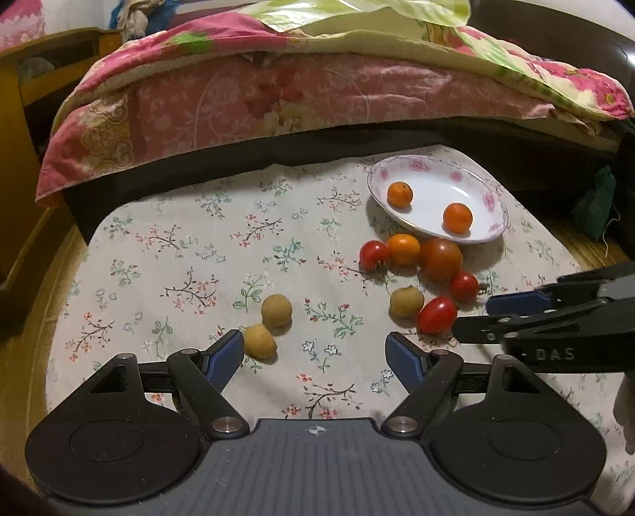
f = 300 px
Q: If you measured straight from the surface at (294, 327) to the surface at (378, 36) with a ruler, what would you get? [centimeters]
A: 42 cm.
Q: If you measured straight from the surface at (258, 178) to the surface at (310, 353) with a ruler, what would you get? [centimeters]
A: 27 cm.
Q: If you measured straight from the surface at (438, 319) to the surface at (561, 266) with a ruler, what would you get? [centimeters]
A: 24 cm.
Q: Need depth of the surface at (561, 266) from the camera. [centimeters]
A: 30 cm.
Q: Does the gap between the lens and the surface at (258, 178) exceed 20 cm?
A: Yep.
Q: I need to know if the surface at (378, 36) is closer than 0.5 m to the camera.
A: Yep.
